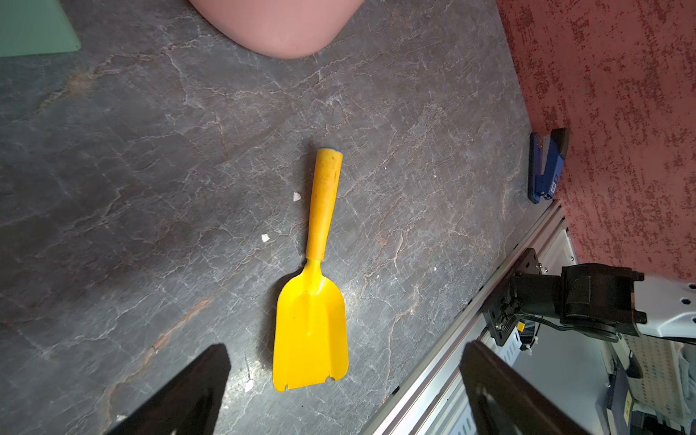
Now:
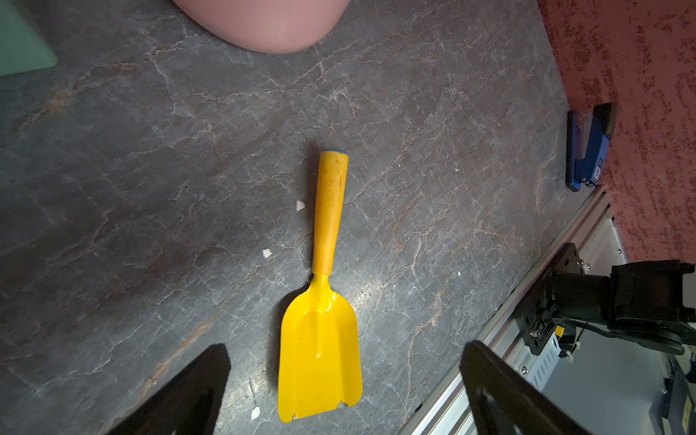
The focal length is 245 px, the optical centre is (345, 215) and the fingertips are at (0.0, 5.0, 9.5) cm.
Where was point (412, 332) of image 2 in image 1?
[393, 319]
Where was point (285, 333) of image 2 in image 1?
[279, 312]
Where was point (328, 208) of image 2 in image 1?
[323, 199]
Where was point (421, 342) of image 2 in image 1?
[400, 329]
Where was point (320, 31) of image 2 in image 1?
[320, 42]
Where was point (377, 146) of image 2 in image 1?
[367, 150]
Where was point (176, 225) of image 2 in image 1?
[183, 206]
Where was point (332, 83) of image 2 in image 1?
[328, 90]
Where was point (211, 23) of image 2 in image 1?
[224, 25]
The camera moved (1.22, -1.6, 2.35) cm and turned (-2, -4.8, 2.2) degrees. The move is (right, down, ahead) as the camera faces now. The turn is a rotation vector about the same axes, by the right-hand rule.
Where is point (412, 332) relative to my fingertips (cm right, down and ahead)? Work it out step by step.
Match in image 1: (393, 319)
Lens distortion: small
Corrected for the turn = (393, 319) rotated by (2, 4.8, -2.2) degrees = (418, 309)
Shift in y = 309 − 332 = -23 px
Pixels from centre = 309 − 215 = 94 px
Depth = (focal length × move down − pixels from centre × move ahead) / shift = (245 × (-1.6) − 94 × 2.35) / (-23) = (-392 − 220.9) / (-23) = -612.9 / (-23) = 26.6 cm
Right of the camera ≈ 7.4 cm
Down from the camera ≈ 11.9 cm
From the fingertips = (right, down, depth) − fingertips = (7.4, 11.9, 26.6) − (0.0, 5.0, 9.5) = (7.4, 6.9, 17.1) cm
Between the fingers? no
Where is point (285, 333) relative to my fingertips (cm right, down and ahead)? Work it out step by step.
Match in image 1: (279, 312)
Lens distortion: small
Corrected for the turn = (279, 312) rotated by (2, 4.8, -2.2) degrees = (305, 303)
Shift in y = 303 − 333 = -30 px
Pixels from centre = 303 − 215 = 88 px
Depth = (focal length × move down − pixels from centre × move ahead) / shift = (245 × (-1.6) − 88 × 2.35) / (-30) = (-392 − 206.8) / (-30) = -598.8 / (-30) = 20.0 cm
Right of the camera ≈ -4.9 cm
Down from the camera ≈ 9.0 cm
From the fingertips = (right, down, depth) − fingertips = (-4.9, 9.0, 20.0) − (0.0, 5.0, 9.5) = (-4.9, 4.0, 10.5) cm
Between the fingers? no
